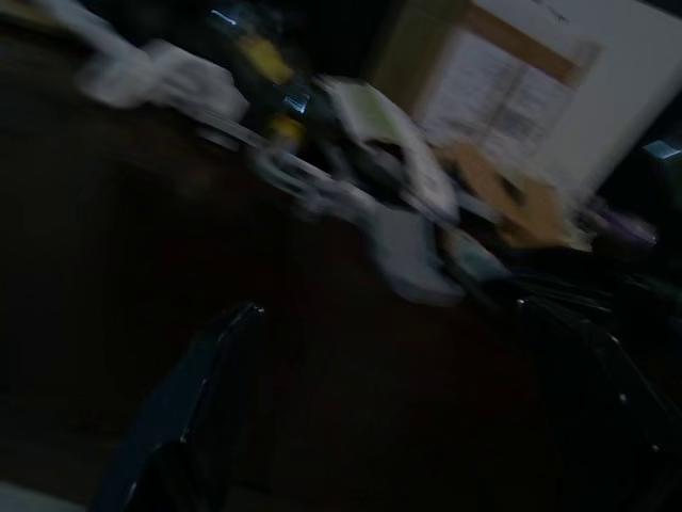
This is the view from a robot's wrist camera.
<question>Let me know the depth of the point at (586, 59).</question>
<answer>0.584 m</answer>
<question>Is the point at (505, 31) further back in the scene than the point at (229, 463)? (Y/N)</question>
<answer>Y</answer>
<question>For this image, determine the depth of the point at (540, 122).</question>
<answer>0.615 m</answer>
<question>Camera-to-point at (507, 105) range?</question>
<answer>0.575 m</answer>
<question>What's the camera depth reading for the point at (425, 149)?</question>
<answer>0.399 m</answer>
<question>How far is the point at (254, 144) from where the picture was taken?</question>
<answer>0.346 m</answer>
